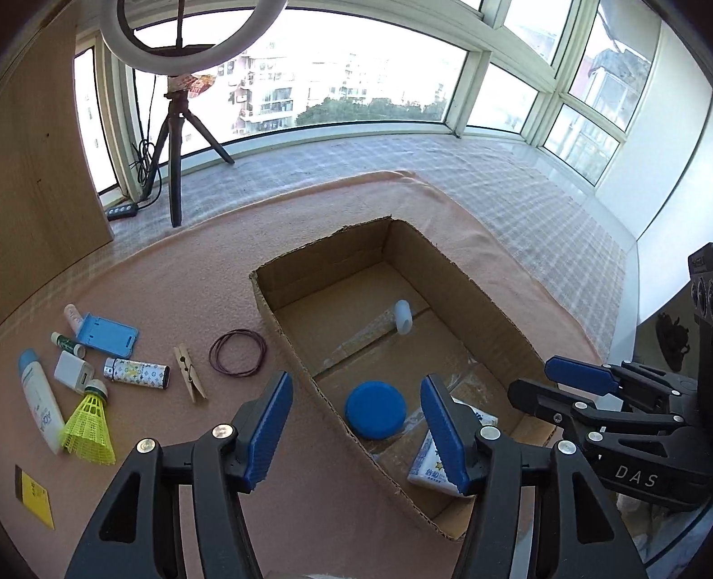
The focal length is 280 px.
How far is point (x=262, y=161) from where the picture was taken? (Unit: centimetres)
46.2
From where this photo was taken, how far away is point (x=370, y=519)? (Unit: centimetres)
16.2
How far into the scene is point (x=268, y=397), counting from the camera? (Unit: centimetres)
9.1
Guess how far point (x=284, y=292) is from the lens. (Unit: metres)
0.257
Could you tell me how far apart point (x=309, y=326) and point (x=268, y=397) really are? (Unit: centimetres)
16.8
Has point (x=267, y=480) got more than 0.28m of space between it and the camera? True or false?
false
